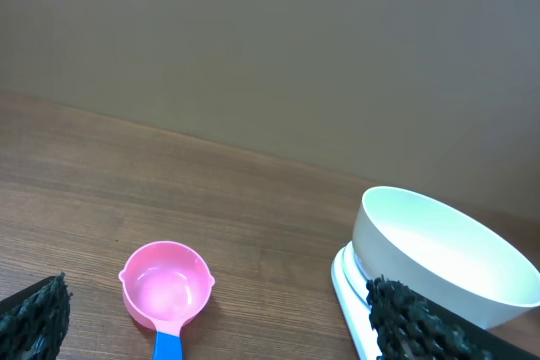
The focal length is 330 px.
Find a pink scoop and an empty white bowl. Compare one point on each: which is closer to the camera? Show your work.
Pink scoop: pixel (165, 286), depth ≈ 29.7 cm
Empty white bowl: pixel (451, 261), depth ≈ 36.2 cm
Comparison: 29.7 < 36.2
Closer: pink scoop
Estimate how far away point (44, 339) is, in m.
0.084
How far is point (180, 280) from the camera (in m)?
0.301
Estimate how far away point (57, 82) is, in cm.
57.8
